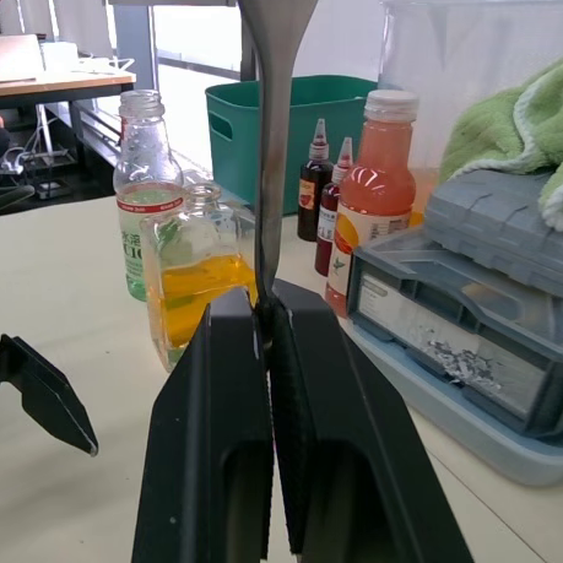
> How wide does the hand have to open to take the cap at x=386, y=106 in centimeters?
Roughly 2.4 centimeters
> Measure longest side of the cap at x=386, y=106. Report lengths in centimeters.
Roughly 3.7 centimeters
